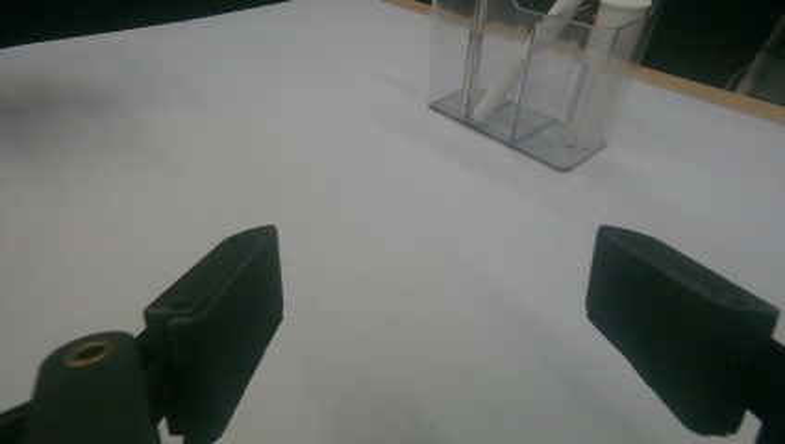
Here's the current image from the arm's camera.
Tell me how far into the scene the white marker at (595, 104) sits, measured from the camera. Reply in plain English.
It's about 0.225 m away.
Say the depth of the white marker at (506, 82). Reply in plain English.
0.254 m.
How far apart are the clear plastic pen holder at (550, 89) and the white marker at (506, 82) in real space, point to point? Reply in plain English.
Straight line: 0.031 m.
